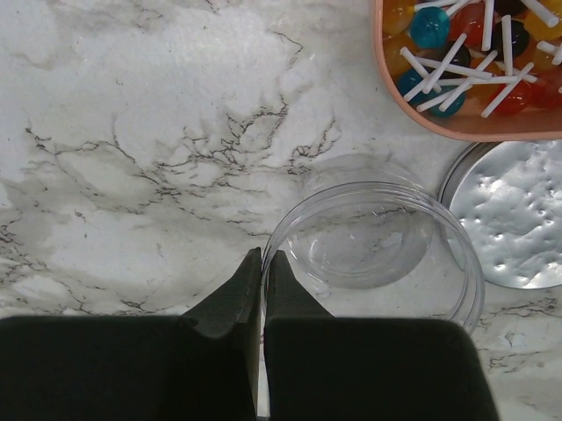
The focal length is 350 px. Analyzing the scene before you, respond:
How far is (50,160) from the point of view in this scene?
19.8 centimetres

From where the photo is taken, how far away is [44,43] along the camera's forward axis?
171mm

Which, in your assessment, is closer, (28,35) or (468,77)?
(468,77)

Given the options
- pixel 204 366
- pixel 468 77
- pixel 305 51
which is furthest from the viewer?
pixel 305 51

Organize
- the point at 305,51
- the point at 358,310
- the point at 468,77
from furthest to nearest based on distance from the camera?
the point at 358,310 > the point at 305,51 > the point at 468,77

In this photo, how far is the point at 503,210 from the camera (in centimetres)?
16.8

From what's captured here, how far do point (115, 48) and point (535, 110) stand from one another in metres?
0.19

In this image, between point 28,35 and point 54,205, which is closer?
point 28,35

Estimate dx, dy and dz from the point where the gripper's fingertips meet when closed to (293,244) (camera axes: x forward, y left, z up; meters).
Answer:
(0.044, -0.012, 0.002)

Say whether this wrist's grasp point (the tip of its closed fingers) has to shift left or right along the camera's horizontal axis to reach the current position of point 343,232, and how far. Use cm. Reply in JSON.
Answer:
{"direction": "right", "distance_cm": 3.9}

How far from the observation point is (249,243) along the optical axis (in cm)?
19.9

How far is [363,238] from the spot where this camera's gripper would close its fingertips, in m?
0.06

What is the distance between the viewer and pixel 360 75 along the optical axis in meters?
0.15

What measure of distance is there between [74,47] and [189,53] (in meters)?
0.06

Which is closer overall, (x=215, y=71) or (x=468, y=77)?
(x=468, y=77)

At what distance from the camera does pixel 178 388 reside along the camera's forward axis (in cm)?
3.5

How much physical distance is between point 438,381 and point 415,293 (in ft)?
0.59

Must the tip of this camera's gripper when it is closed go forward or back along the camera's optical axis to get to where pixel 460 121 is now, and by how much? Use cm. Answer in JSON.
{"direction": "back", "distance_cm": 1.8}

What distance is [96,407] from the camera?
0.03 meters

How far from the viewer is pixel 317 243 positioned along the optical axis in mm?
190

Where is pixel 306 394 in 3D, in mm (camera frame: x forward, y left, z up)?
(30, -2, -16)

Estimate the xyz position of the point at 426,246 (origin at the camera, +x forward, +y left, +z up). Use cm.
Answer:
(18.3, -7.6, -1.7)

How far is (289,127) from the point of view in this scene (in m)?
0.17

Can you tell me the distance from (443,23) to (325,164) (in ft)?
0.25

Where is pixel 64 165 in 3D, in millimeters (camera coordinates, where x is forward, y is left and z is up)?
(198, 127, 29)

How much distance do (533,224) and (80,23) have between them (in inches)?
9.51

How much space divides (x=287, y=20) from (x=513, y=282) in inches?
6.67
